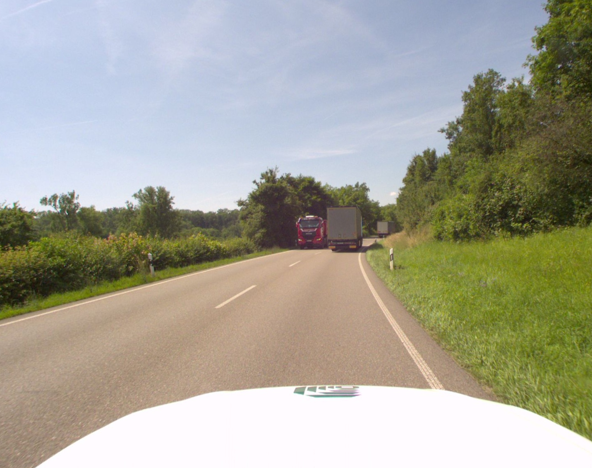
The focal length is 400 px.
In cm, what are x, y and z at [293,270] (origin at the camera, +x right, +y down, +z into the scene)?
(-4, 160, 1793)

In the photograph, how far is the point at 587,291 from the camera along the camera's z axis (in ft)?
23.0

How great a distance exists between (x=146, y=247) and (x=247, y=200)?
91.9 ft

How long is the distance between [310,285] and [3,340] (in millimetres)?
7749

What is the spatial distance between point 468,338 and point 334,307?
3734 millimetres

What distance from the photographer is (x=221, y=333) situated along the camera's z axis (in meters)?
6.46

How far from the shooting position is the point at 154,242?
67.6 feet

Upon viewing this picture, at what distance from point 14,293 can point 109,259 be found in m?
4.40

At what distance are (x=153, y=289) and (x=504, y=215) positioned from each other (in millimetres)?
16856

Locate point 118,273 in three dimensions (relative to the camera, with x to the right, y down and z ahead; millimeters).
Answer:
(-7309, 1631, 17187)

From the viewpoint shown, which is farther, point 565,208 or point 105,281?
point 565,208

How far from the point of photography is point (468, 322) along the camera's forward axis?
616 centimetres

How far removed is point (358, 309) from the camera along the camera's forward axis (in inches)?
323

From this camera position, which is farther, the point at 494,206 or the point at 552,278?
the point at 494,206

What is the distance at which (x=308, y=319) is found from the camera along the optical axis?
7302 mm

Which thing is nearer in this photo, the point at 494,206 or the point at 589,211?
the point at 589,211

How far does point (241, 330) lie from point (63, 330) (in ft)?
10.1

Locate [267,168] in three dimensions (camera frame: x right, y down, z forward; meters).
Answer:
(-3.22, -7.55, 46.97)

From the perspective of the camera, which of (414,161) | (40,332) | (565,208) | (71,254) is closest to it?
(40,332)

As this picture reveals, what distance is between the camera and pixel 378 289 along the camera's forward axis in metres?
11.1

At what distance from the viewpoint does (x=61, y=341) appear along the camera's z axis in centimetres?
623

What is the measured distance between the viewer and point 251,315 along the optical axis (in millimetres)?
7792

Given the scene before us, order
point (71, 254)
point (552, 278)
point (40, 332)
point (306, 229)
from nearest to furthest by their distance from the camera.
1. point (40, 332)
2. point (552, 278)
3. point (71, 254)
4. point (306, 229)
